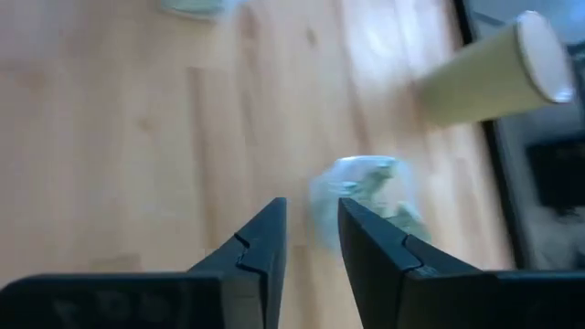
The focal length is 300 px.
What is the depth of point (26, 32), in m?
0.188
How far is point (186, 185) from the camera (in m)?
0.218
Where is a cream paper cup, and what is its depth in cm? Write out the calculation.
Position in the image: (494, 78)
Opposite edges: (485, 37), (502, 115)
Apparent size = sqrt((502 - 485)^2 + (115 - 37)^2) = 80 px
Physical size: about 8.3 cm
Depth = focal length * physical size / apparent size = 300 * 8.3 / 80 = 31.1 cm
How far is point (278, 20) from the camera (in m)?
0.287
